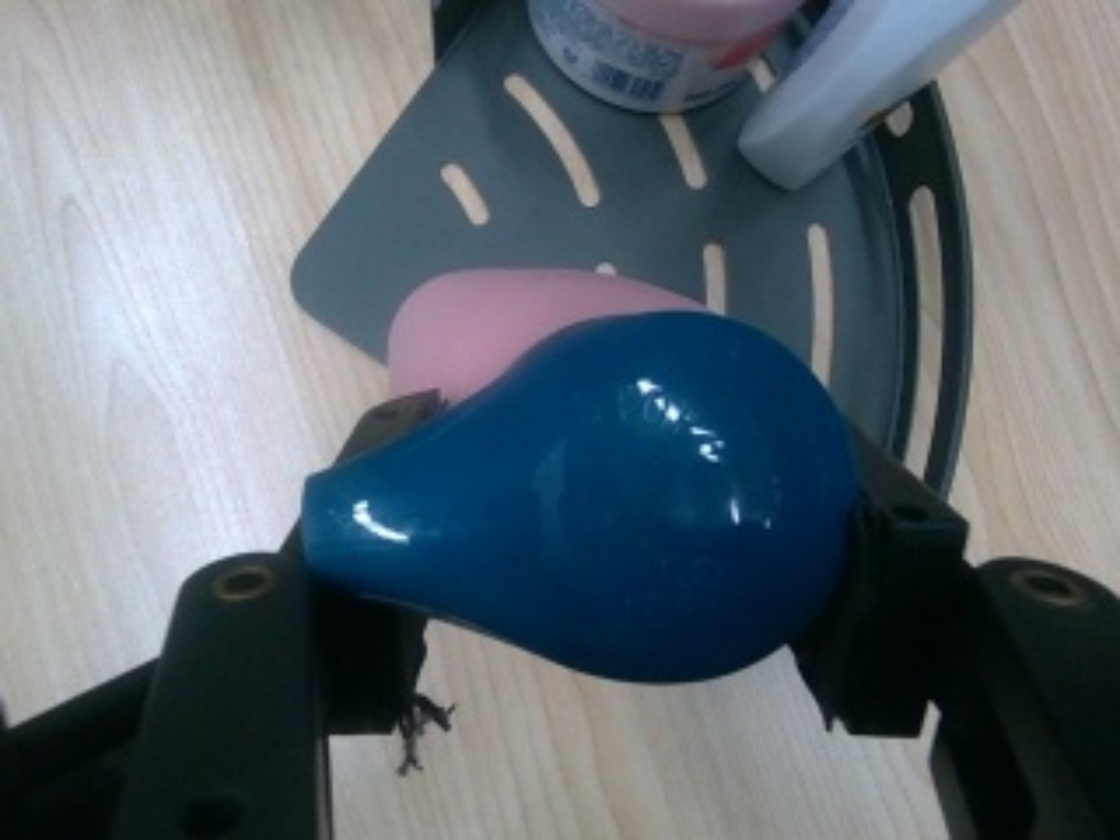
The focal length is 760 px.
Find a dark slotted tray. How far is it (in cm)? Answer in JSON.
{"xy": [393, 236], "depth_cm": 26.7}
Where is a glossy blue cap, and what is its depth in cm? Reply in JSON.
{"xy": [607, 516], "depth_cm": 7.5}
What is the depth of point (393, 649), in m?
0.082
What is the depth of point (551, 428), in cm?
7.7
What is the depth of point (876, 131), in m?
0.278
